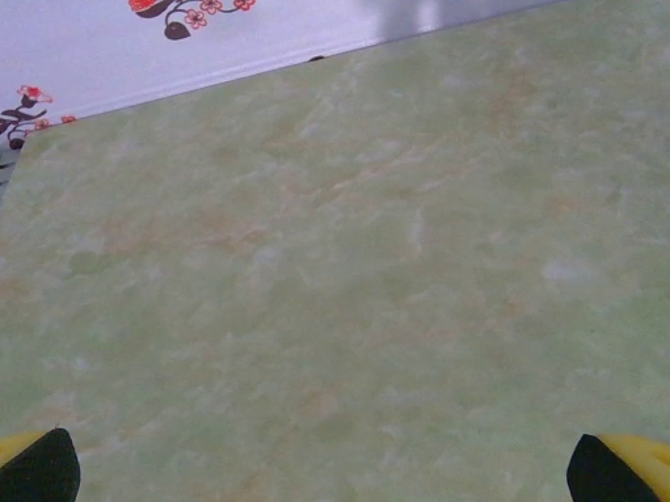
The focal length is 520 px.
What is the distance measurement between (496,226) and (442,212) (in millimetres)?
41

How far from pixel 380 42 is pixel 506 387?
383 mm

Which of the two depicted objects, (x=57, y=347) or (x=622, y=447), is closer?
(x=622, y=447)

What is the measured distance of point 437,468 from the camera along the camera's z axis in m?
0.29

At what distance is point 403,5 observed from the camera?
514mm

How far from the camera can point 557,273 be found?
13.61 inches

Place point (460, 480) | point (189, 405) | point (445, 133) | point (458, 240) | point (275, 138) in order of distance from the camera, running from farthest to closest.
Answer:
1. point (275, 138)
2. point (445, 133)
3. point (458, 240)
4. point (189, 405)
5. point (460, 480)

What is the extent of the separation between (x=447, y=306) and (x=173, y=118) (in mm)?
354

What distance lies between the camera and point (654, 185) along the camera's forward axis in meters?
0.37

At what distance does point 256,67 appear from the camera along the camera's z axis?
547 mm

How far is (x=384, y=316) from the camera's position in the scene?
351 mm

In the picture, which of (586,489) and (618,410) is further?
(618,410)

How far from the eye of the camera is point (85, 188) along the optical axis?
0.49 meters

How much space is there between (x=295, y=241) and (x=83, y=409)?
195mm

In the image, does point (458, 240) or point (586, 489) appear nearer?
point (586, 489)

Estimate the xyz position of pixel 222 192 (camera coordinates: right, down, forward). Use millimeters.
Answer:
(-100, -52, 454)

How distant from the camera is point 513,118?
0.44m

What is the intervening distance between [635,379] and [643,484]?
10.20 inches

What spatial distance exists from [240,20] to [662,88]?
380 millimetres

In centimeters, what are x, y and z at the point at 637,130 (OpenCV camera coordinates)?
(23.4, -9.3, 40.6)

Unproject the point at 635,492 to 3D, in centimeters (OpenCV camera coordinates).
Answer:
(4.5, 3.6, 7.6)

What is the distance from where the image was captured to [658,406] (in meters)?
0.28

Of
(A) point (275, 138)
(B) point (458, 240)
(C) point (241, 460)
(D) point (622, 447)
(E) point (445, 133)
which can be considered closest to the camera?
(D) point (622, 447)
